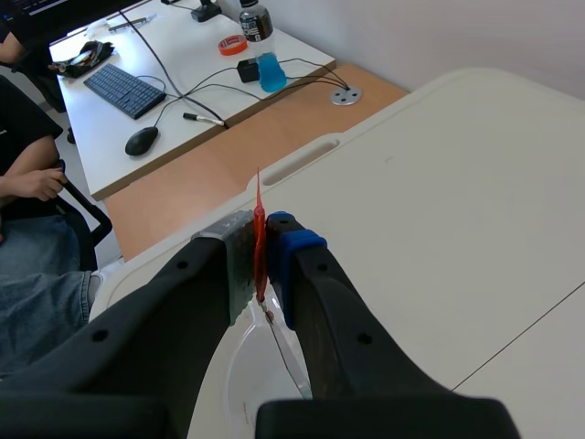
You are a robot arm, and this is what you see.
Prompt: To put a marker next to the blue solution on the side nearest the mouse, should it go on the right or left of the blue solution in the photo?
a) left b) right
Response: a

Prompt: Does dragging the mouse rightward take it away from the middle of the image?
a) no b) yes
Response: a

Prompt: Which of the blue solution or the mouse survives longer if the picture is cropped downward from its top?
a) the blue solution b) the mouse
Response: b

